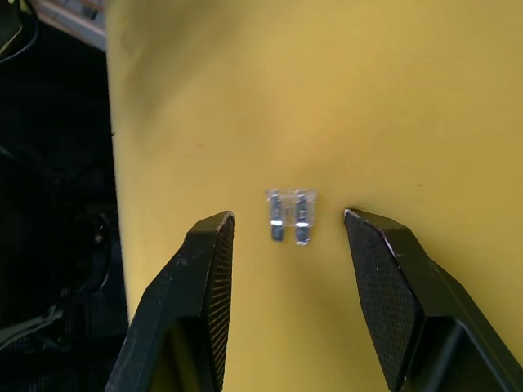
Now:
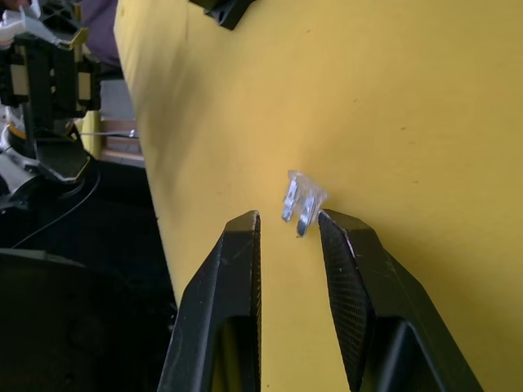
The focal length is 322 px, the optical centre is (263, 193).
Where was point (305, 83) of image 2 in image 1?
[343, 68]
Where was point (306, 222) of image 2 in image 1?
moved
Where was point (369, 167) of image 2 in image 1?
[384, 192]
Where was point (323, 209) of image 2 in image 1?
moved
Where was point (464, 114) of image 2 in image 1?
[499, 188]
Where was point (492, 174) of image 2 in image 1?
[500, 253]
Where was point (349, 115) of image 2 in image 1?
[382, 129]
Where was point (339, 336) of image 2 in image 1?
on the gripper
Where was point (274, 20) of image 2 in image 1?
out of view
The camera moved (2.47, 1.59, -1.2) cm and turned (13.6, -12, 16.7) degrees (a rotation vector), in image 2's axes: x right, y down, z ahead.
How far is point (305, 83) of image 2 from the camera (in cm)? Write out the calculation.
Same point in image 1: (343, 68)
Lens distortion: small
Corrected for the turn = (343, 68) rotated by (-13.6, 12, -16.7) degrees = (381, 117)
Parallax in x = 381 − 305 = 76 px
Pixels from centre = 381 − 263 = 118 px
Depth = (focal length × move right − pixels from centre × move ahead) / parallax = (322 × 2.47 − 118 × (-1.2)) / 76 = (795.34 − (-141.6)) / 76 = 936.94 / 76 = 12.3 cm
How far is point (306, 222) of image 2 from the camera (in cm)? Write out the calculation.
Same point in image 1: it moved, so can't triangulate
Depth ≈ 11.2 cm
